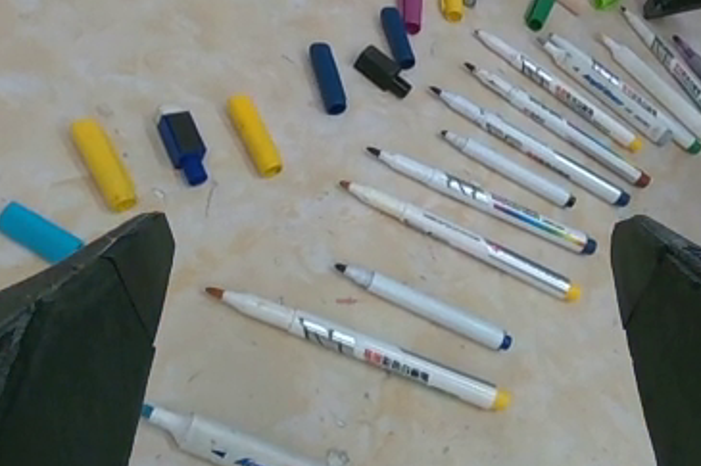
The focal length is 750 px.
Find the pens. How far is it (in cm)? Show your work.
Pixel: (461, 238)
Edges: (347, 182), (569, 292)
Size in the image = sqrt((569 - 347)^2 + (292 - 182)^2) = 248 px
Actual size: about 12.4 cm
Depth = focal length * actual size / size in the image = 750 * 12.4 / 248 = 37.5 cm
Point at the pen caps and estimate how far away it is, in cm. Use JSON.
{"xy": [246, 135], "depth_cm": 34.8}
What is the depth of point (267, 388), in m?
0.28
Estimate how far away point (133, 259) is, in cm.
12.8
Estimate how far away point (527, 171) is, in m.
0.42
